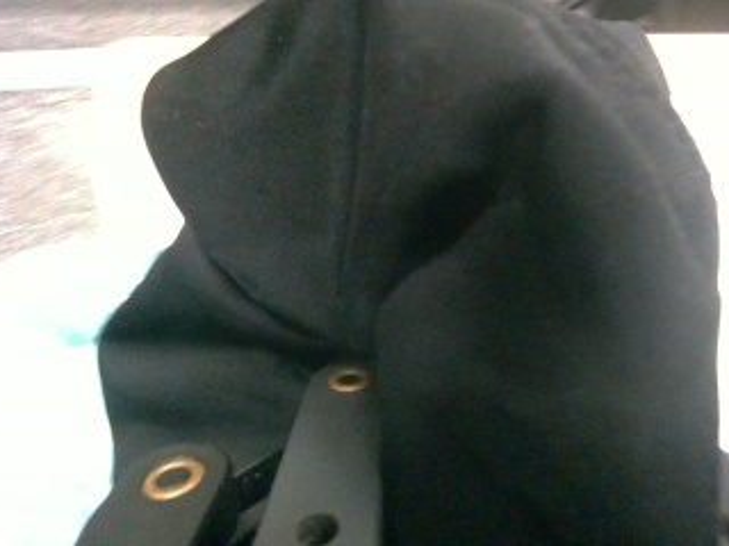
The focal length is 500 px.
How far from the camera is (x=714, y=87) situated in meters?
0.50

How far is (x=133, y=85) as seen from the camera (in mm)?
379

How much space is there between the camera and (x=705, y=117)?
479 mm

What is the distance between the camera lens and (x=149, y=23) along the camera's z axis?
1.359ft

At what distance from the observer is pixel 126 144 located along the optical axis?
356 mm

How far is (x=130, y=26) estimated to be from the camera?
410mm

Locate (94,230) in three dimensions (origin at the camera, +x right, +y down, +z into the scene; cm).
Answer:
(-17.0, -2.7, 32.9)

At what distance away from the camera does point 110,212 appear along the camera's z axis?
1.097 ft

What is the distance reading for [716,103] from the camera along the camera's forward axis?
491 millimetres

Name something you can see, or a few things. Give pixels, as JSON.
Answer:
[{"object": "cloth", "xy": [440, 262]}]
